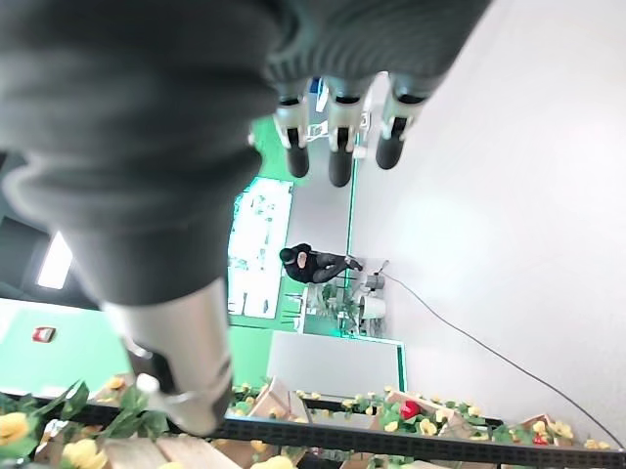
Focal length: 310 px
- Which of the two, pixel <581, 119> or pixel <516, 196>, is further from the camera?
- Pixel <516, 196>.
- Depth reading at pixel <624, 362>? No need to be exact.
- Approx. 79 centimeters.
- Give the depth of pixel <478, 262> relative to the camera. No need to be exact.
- Approx. 148 centimeters.
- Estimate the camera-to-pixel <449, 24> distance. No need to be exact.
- Approx. 7 centimeters.
